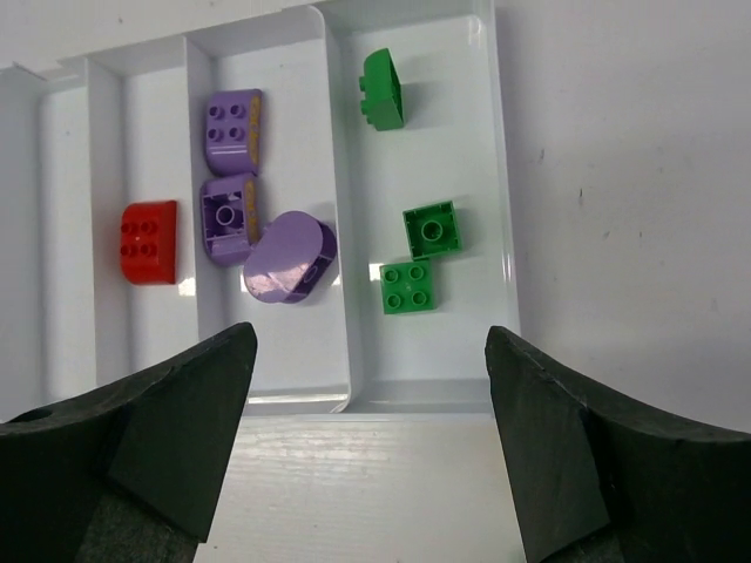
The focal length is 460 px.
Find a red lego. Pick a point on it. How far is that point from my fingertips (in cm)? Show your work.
Where the fingertips would meet: pixel (368, 336), depth ~ 14.9 cm
Red lego: pixel (149, 223), depth ~ 32.2 cm
Ahead = object depth - fingertip depth = 32.2 - 14.9 = 17.3 cm
Right of the fingertips ~ -16.1 cm
Down from the fingertips ~ -5.8 cm
Total distance = sqrt(ahead**2 + right**2 + down**2) = sqrt(17.3**2 + (-16.1)**2 + (-5.8)**2) = 24.3 cm
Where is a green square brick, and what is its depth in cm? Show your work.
Location: (405, 282)
Edge pixels: (382, 290), (432, 284)
Apparent span = sqrt((432 - 382)**2 + (290 - 284)**2) = 50 px
Physical span ~ 3.2 cm
Depth = focal length * physical span / apparent span = 460 * 3.2 / 50 = 29.4 cm
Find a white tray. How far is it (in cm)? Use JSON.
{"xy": [106, 137], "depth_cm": 34.4}
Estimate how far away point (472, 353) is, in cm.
30.1
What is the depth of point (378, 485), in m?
0.309
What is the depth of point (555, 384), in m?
0.095
